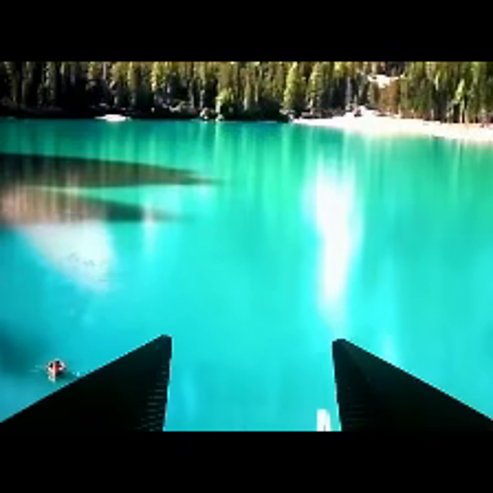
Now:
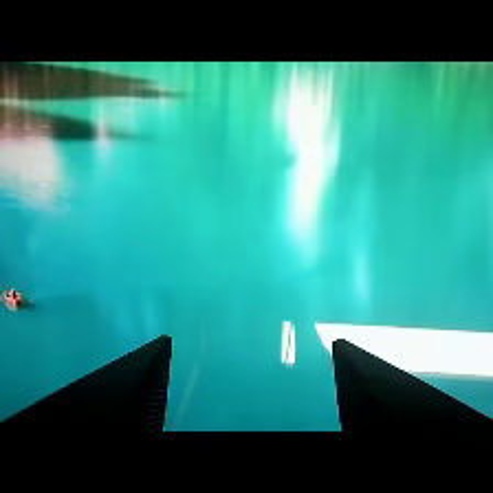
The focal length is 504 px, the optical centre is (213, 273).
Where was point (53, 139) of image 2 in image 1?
[106, 222]
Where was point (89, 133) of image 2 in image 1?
[137, 216]
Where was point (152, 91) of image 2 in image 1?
[195, 179]
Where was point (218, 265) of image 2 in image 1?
[252, 333]
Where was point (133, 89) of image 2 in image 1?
[178, 178]
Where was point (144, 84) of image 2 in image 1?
[188, 174]
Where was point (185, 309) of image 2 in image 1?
[222, 374]
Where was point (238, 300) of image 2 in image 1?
[271, 366]
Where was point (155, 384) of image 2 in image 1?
on the gripper
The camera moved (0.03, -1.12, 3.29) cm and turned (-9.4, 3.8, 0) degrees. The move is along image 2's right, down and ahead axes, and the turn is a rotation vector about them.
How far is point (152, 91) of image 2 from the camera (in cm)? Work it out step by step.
Match in image 1: (195, 179)
Lens distortion: small
Without the rotation = (195, 179) rotated by (9.4, -3.8, 0) degrees = (160, 89)
Shift in x = 160 − 152 = 8 px, too small to triangulate
Depth by eye ≈ 30.2 cm
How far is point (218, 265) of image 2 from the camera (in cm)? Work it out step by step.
Match in image 1: (252, 333)
Lens distortion: small
Without the rotation = (252, 333) rotated by (9.4, -3.8, 0) degrees = (218, 250)
Shift in y = 250 − 265 = -15 px
Pixels from centre = 250 − 273 = -23 px
Depth = (focal length × move down − pixels from centre × move ahead) / shift = (504 × (-1.12) − (-23) × 3.29) / (-15) = (-564.48 − (-75.67)) / (-15) = -488.81 / (-15) = 32.6 cm
